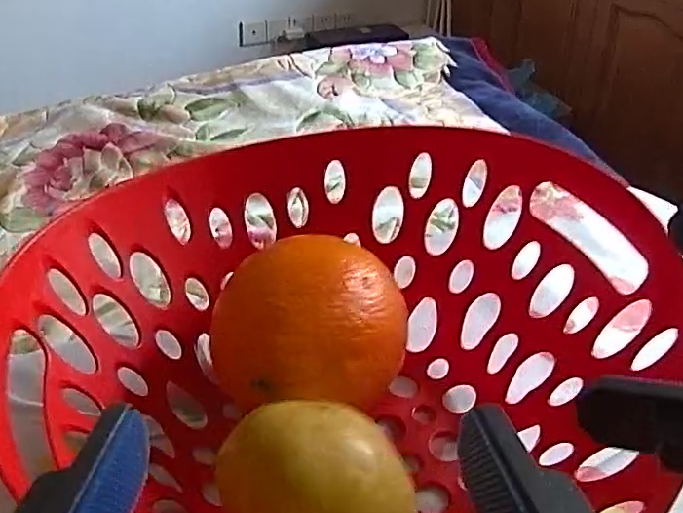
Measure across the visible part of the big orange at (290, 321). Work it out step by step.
True size ≈ 7.5 cm
Opposite edges: (212, 323), (406, 320)
Apparent size = √((406 − 212)² + (323 − 320)²) = 194 px
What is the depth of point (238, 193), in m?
0.276
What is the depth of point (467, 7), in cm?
193.3
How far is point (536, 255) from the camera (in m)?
0.258
